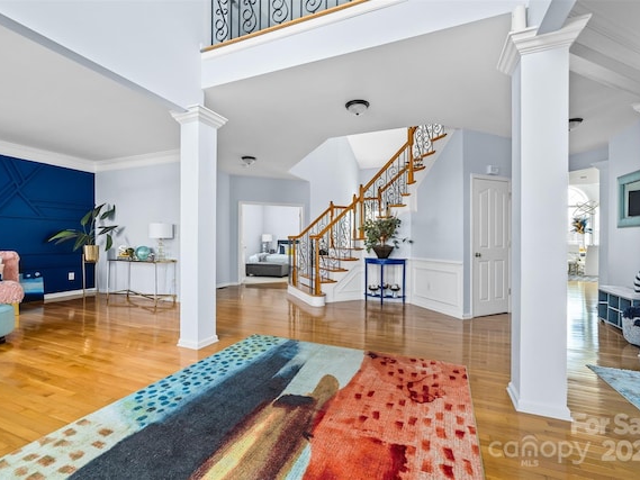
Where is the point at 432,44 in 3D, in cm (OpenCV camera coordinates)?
(90, -155, 233)

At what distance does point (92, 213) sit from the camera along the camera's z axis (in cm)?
575

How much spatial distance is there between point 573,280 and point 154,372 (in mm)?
9967

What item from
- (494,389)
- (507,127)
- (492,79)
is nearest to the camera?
(494,389)

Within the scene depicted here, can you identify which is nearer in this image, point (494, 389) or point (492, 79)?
point (494, 389)

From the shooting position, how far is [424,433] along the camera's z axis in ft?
5.75

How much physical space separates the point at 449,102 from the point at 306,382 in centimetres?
329

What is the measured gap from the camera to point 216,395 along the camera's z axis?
2218 millimetres

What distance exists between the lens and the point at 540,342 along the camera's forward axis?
1930mm

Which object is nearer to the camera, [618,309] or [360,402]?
[360,402]

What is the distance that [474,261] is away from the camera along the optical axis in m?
4.33

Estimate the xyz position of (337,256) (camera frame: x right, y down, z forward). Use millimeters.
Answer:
(368, 335, 5863)

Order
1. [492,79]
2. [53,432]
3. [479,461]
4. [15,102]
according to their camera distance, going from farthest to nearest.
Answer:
[15,102] > [492,79] > [53,432] > [479,461]

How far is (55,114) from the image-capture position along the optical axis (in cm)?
372

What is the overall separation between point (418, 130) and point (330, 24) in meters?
3.79

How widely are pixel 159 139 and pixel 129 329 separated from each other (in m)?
2.89

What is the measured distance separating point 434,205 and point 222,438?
170 inches

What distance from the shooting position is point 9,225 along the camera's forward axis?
500 centimetres

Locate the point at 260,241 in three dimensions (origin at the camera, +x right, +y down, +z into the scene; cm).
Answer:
(-233, 5, 1179)

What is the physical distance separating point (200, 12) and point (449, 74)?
2675 mm

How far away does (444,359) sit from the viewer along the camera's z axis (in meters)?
2.84

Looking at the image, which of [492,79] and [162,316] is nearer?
[492,79]

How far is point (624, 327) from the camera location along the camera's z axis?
314cm
